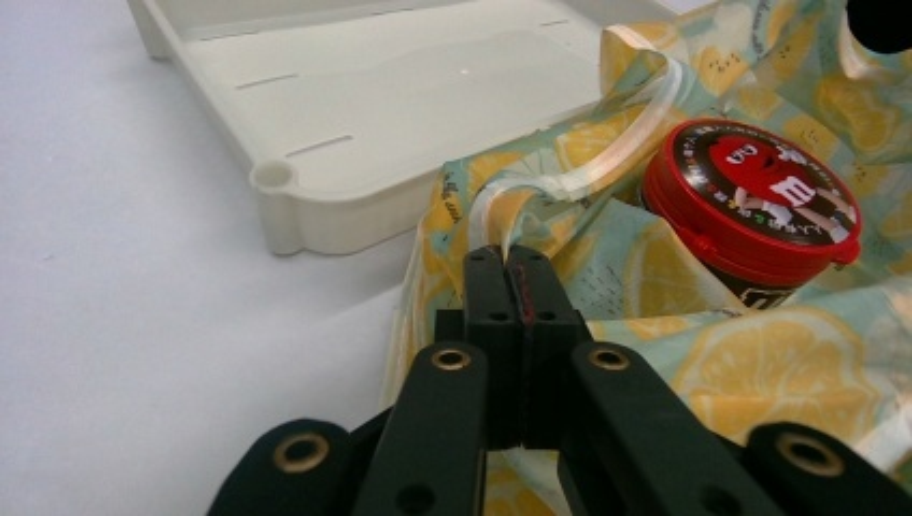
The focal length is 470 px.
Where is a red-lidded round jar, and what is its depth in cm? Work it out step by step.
Pixel: (762, 211)
Edge pixels: (677, 127), (821, 271)
Span in the image = √((821 - 677)² + (271 - 127)²) = 204 px
True span ≈ 6.4 cm
Distance = focal length · true span / span in the image = 470 · 6.4 / 204 = 14.7 cm
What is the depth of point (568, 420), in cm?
7.6
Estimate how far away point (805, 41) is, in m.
0.202
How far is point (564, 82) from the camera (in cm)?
31.5
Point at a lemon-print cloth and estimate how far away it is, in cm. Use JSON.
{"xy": [719, 355], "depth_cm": 10.3}
